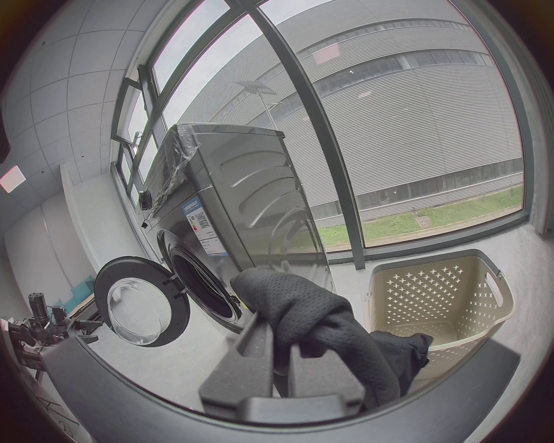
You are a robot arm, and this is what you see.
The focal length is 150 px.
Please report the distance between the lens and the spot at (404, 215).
~70.2 cm
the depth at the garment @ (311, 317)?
~6.1 cm
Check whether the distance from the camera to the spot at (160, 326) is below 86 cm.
yep
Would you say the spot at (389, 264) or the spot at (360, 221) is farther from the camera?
the spot at (360, 221)
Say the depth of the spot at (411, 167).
~58.5 cm
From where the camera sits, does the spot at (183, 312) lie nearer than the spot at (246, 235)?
nope
